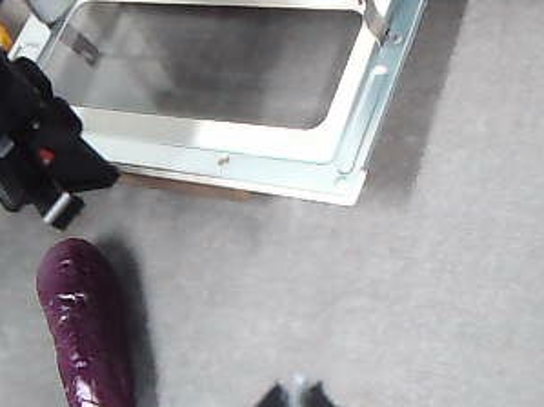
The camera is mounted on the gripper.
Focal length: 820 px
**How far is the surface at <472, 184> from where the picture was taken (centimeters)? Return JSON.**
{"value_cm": 46.1}

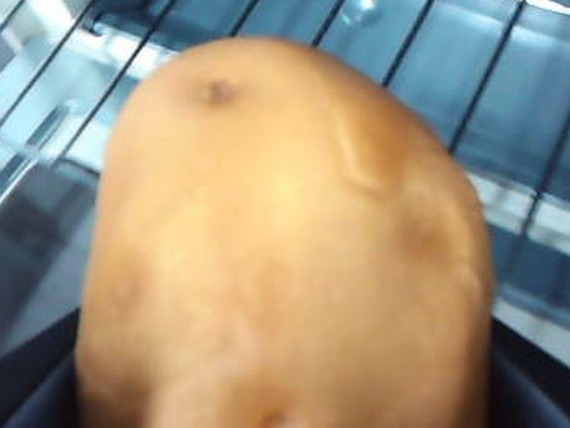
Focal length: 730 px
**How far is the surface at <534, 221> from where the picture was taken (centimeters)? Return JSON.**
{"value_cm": 20.4}

